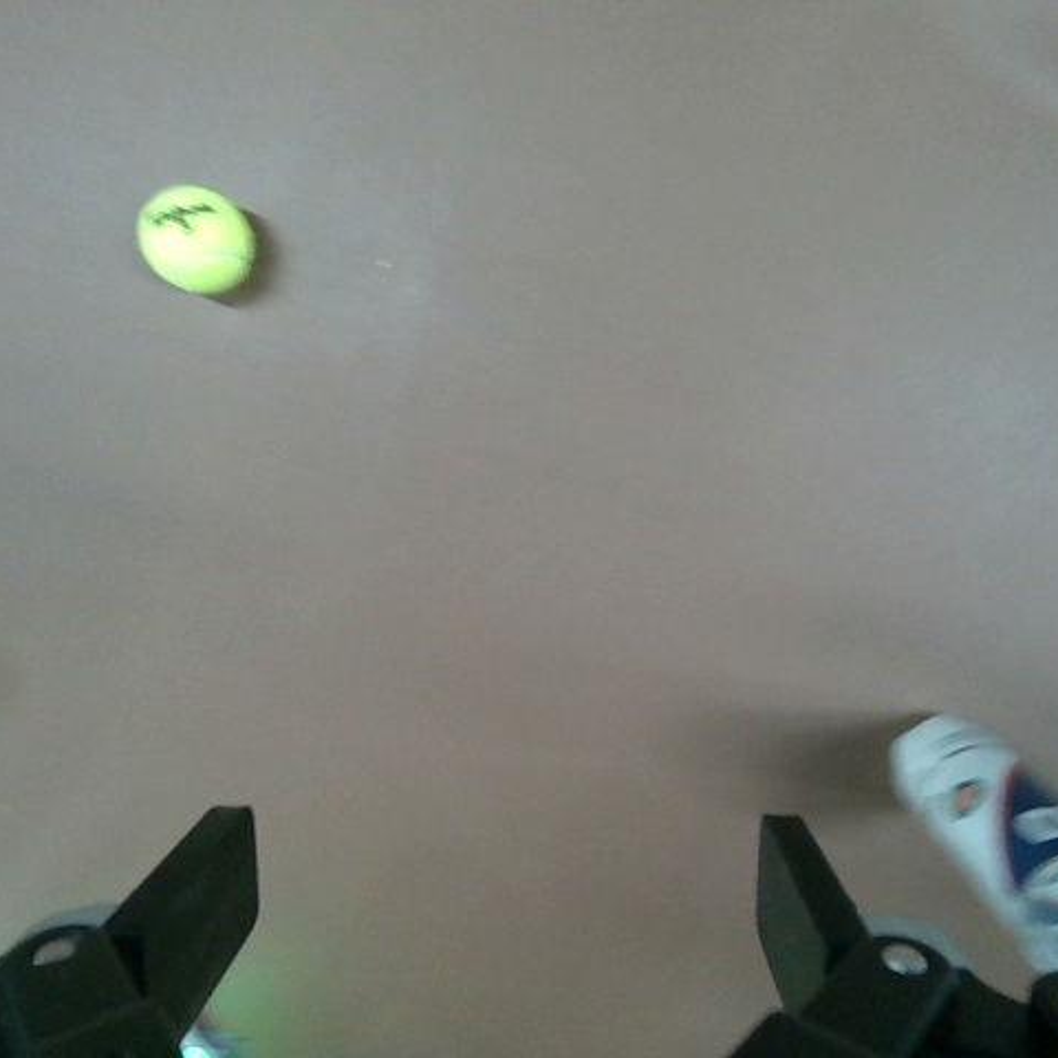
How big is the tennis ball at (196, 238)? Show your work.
Physical size ~ 6.8 cm
Edge pixels: (160, 275), (232, 203)
Size in pixels = sqrt((232 - 160)**2 + (275 - 203)**2) = 102 px
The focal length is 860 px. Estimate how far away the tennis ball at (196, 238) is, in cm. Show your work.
Depth = focal length * physical size / size in pixels = 860 * 6.8 / 102 = 57.3 cm
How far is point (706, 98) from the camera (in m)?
0.583
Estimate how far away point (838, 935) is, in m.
0.116
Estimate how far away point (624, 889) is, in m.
0.671
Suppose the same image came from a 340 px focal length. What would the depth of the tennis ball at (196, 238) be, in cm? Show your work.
Depth = focal length * physical size / size in pixels = 340 * 6.8 / 102 = 22.7 cm
